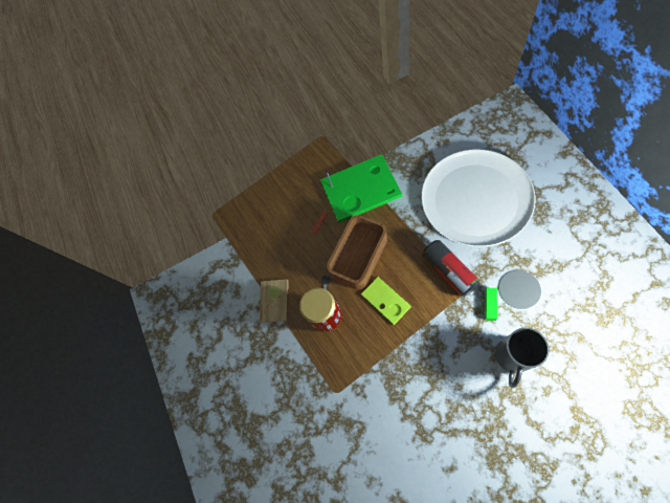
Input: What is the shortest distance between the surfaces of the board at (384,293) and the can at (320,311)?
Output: about 6 cm
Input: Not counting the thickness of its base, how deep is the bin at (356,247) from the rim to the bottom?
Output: about 5 cm
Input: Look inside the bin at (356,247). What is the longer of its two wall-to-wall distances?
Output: about 14 cm
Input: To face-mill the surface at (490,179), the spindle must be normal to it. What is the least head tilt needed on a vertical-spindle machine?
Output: about 0 degrees
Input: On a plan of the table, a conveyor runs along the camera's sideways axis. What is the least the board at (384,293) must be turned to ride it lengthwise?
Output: about 46 degrees
